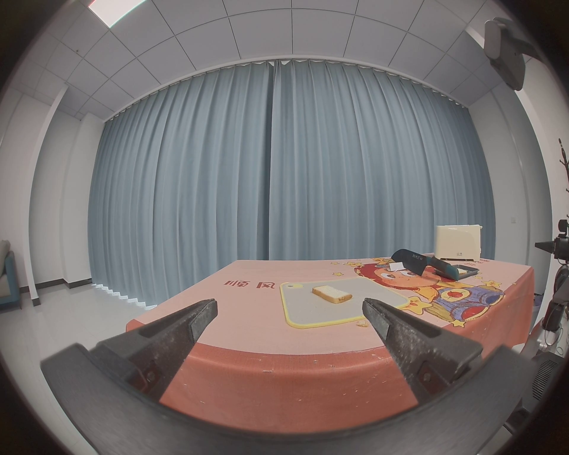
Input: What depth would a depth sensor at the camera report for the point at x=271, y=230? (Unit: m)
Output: 1.19 metres
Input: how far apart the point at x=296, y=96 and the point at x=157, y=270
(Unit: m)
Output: 2.23 metres
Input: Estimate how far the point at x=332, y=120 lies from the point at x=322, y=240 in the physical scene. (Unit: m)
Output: 1.11 metres
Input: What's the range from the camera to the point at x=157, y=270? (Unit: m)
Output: 1.29 metres
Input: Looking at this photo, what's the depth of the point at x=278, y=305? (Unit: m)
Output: 0.29 metres
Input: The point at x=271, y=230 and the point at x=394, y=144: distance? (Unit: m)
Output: 1.44 metres
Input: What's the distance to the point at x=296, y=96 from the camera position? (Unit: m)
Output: 1.21 metres
